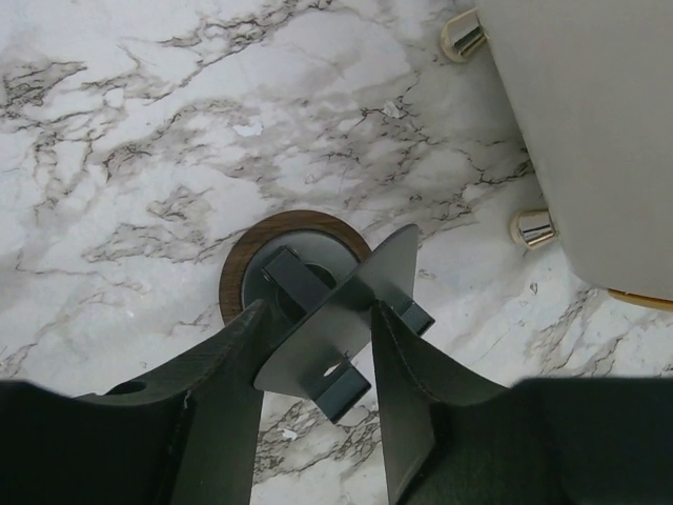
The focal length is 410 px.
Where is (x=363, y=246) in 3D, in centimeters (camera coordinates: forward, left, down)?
(24.6, -1.4, -0.7)

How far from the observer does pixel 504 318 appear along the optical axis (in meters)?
0.274

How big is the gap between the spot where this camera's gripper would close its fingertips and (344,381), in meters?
0.035

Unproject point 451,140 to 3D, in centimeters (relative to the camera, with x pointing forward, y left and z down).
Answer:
(26.0, -7.1, -7.4)

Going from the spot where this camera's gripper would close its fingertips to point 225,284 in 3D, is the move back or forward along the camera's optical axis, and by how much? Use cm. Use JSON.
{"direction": "forward", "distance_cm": 7.9}

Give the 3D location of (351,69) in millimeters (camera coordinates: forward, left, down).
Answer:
(245, -7, -112)

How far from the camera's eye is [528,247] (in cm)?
26.1

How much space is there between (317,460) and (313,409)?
0.032 meters

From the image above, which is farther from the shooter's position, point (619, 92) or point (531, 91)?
point (531, 91)

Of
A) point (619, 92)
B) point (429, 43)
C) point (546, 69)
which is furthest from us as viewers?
point (429, 43)

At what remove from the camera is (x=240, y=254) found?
0.748 feet

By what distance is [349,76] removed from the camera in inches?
9.62

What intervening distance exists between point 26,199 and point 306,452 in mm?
209

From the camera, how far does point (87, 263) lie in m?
0.219

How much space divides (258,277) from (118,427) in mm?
180

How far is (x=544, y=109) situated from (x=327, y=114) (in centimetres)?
12.0

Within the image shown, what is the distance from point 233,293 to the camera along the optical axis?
8.97 inches

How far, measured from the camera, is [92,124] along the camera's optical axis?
0.216m

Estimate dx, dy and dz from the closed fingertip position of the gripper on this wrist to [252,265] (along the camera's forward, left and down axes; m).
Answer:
(0.077, 0.041, -0.014)

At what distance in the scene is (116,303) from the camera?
0.730 feet

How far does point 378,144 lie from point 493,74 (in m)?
0.092

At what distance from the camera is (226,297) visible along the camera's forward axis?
228mm

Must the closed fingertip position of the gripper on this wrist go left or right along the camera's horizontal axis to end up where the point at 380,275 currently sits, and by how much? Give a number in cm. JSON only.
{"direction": "right", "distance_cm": 2.0}

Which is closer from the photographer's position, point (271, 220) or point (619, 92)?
point (619, 92)

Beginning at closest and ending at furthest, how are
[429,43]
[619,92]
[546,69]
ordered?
[619,92] → [546,69] → [429,43]

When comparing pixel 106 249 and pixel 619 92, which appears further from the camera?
pixel 106 249

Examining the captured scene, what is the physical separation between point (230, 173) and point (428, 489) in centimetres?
20.3
